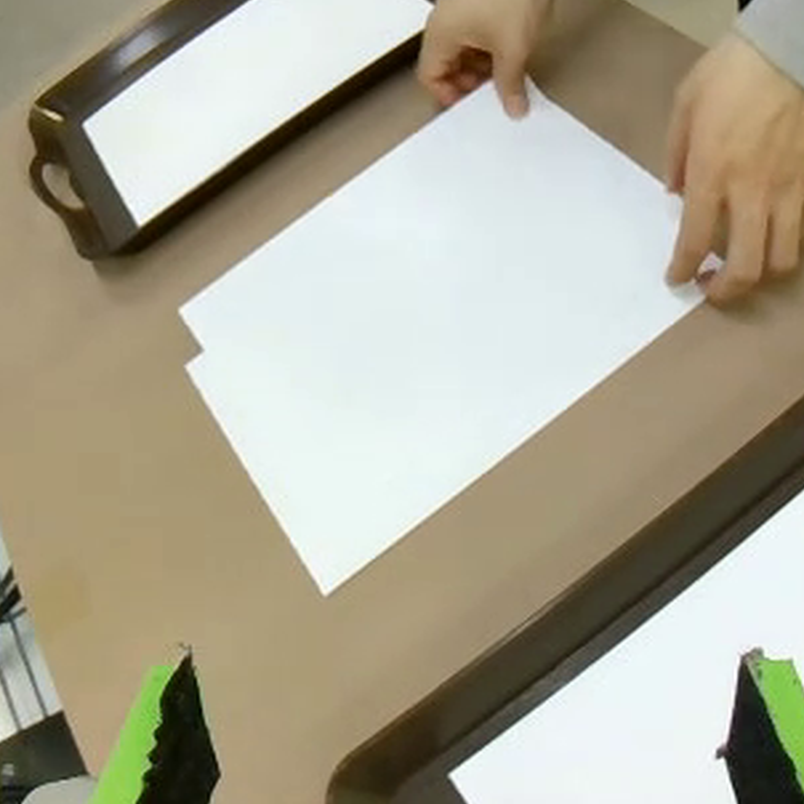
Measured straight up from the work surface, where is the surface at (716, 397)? 0.000 m.
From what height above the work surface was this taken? 0.451 m.
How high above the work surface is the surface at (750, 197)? 0.070 m.
